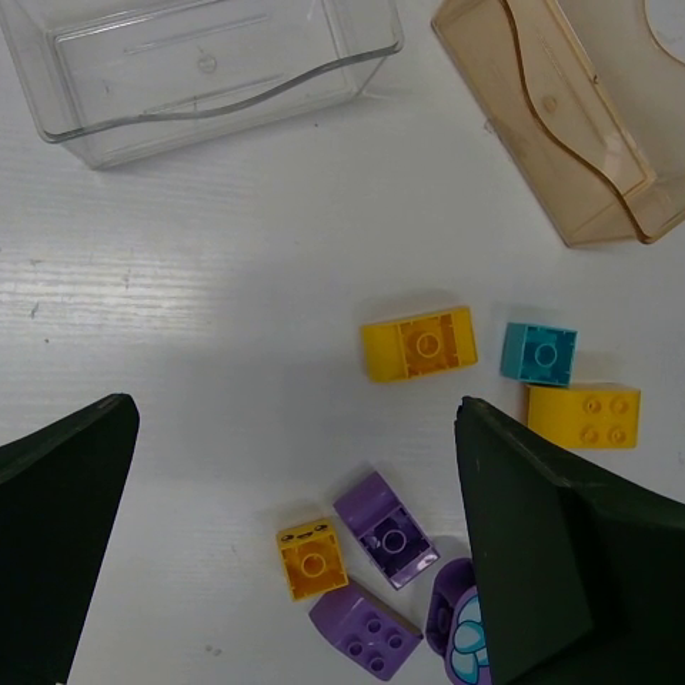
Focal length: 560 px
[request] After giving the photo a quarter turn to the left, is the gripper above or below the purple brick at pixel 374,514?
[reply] Below
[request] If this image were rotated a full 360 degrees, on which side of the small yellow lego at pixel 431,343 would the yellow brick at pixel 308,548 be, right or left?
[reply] Left
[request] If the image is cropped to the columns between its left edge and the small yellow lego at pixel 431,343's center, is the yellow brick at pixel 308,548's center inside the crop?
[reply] Yes
